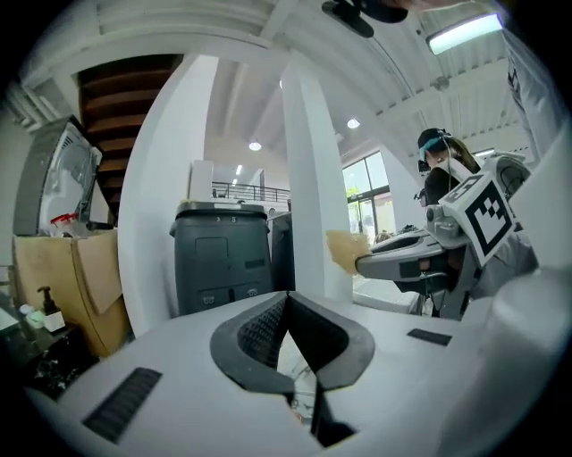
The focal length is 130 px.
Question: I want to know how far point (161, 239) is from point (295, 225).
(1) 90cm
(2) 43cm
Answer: (1)

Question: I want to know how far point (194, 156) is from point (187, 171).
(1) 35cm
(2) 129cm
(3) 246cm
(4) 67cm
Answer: (4)

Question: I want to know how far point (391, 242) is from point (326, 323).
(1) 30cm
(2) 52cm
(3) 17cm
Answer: (3)

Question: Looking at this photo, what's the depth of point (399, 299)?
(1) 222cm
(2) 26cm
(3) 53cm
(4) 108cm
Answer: (3)

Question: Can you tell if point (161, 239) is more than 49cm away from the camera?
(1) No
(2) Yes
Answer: (2)

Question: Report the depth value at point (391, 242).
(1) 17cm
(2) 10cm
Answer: (1)

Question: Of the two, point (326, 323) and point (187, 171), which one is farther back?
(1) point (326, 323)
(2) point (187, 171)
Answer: (2)

